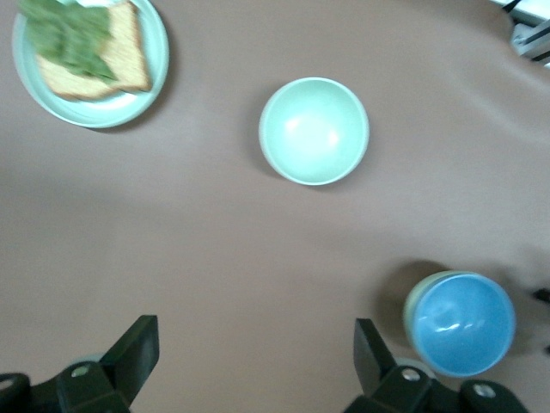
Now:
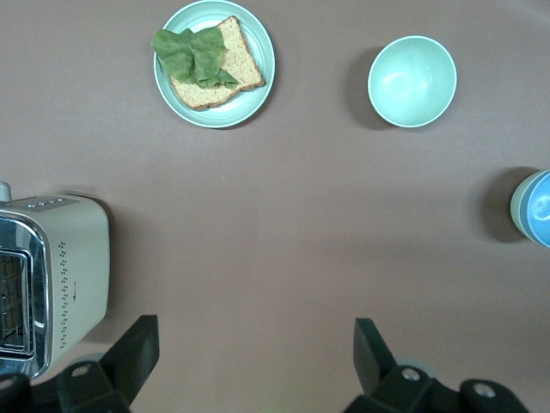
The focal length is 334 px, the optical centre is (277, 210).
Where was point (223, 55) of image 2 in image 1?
[104, 41]
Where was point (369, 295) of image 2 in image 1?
[224, 371]
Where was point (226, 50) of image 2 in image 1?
[110, 37]
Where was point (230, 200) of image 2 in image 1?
[81, 215]
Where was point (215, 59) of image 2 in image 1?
[89, 43]
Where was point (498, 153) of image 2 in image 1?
[406, 239]
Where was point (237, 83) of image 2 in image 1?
[114, 78]
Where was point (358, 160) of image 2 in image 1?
[244, 206]
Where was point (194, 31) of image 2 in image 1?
[84, 6]
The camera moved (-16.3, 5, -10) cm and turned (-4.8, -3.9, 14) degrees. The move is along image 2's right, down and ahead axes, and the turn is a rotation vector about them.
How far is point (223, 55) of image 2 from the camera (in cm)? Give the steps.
Match in image 1: (104, 41)
Lens distortion: small
With the camera's turn undone = (104, 41) rotated by (4.8, 3.9, -14) degrees = (87, 57)
Shift in x = 87 - 223 = -136 px
Pixels from centre = 87 - 277 = -190 px
Depth = (focal length · move right - pixels from centre · move ahead) / shift = (334 · (-16.3) - (-190) · (-10)) / (-136) = (-5444.2 - 1900) / (-136) = -7344.2 / (-136) = 54.0 cm
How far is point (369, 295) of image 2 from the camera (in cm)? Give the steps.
Match in image 1: (224, 371)
Lens distortion: small
With the camera's turn undone = (224, 371) rotated by (4.8, 3.9, -14) degrees = (284, 342)
Shift in x = 284 - 369 = -85 px
Pixels from centre = 284 - 277 = 7 px
Depth = (focal length · move right - pixels from centre · move ahead) / shift = (334 · (-16.3) - 7 · (-10)) / (-85) = (-5444.2 - (-70)) / (-85) = -5374.2 / (-85) = 63.2 cm
